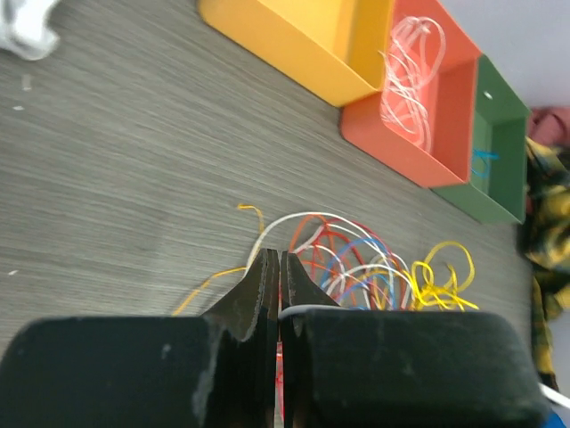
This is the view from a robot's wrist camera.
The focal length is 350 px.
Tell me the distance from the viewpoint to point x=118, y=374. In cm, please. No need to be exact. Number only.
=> 3
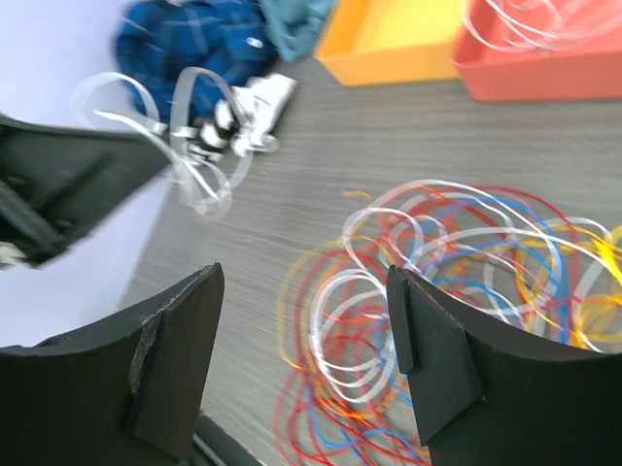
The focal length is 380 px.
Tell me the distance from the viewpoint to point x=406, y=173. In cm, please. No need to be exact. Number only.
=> 40
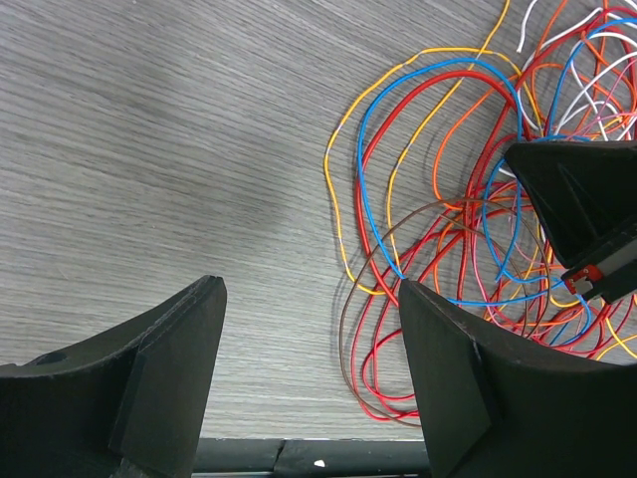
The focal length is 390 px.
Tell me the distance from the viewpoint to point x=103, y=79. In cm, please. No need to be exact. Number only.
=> 16
